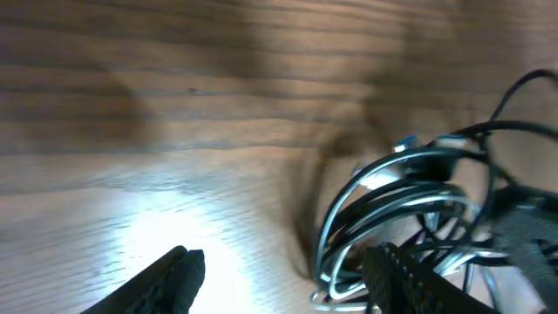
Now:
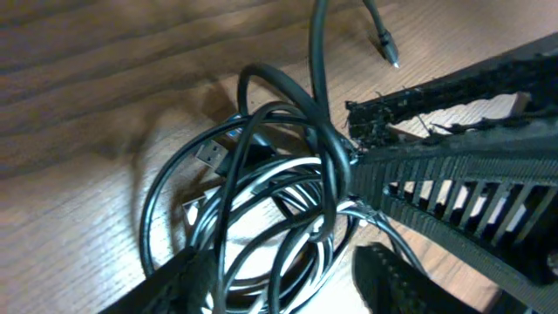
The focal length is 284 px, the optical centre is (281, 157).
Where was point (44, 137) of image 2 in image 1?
[298, 128]
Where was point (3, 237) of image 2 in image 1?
[249, 184]
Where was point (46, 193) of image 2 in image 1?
[281, 164]
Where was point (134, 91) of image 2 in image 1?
[350, 117]
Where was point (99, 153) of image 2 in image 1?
[316, 150]
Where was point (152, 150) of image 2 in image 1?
[340, 160]
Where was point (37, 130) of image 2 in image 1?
[297, 121]
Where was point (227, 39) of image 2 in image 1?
[406, 104]
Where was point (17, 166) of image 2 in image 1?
[278, 140]
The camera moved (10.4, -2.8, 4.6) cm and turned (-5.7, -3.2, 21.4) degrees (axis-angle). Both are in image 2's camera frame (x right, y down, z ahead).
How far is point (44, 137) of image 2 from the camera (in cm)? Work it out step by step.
In image 1: (298, 128)
Lens distortion: small
Without the rotation = (298, 128) rotated by (5.7, 3.2, -21.4) degrees = (297, 92)
Shift in x = 297 - 44 = 253 px
Pixels from centre = 297 - 281 = 16 px
Depth = (focal length * move right - pixels from centre * move ahead) / shift = (284 * 10.4 - 16 * 4.6) / 253 = (2953.6 - 73.6) / 253 = 2880 / 253 = 11.4 cm
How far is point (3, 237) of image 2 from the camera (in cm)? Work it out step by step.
In image 1: (249, 184)
Lens distortion: small
Without the rotation = (249, 184) rotated by (5.7, 3.2, -21.4) degrees = (272, 163)
Shift in x = 272 - 3 = 269 px
Pixels from centre = 272 - 281 = -9 px
Depth = (focal length * move right - pixels from centre * move ahead) / shift = (284 * 10.4 - (-9) * 4.6) / 269 = (2953.6 - (-41.4)) / 269 = 2995 / 269 = 11.1 cm
